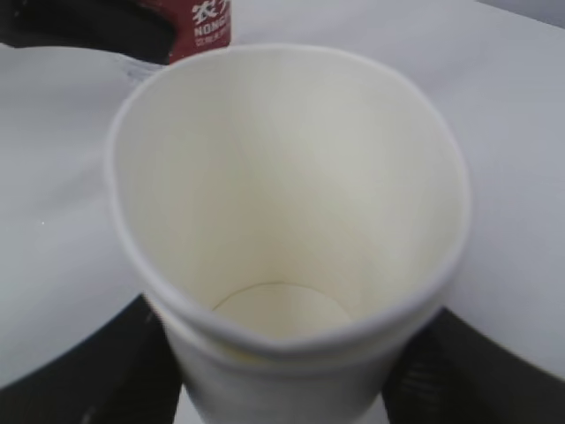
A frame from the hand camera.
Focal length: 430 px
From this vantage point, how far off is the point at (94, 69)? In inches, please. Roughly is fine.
15 in.

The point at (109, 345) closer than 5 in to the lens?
Yes.

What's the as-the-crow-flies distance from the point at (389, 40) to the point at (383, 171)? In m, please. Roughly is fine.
0.30 m.

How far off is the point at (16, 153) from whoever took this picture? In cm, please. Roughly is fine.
32 cm.

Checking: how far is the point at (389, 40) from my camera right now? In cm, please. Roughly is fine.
37 cm.

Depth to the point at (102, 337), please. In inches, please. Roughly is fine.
3 in.

